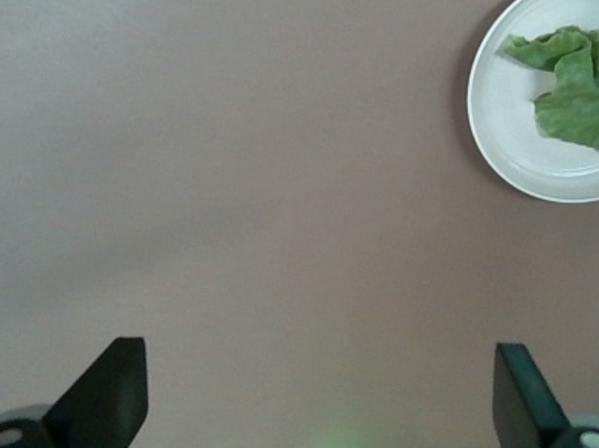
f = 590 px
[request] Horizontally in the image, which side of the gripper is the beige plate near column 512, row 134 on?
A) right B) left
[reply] A
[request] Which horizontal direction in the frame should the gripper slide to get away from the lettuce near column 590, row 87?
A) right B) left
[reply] B
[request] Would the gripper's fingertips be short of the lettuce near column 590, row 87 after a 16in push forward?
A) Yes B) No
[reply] B
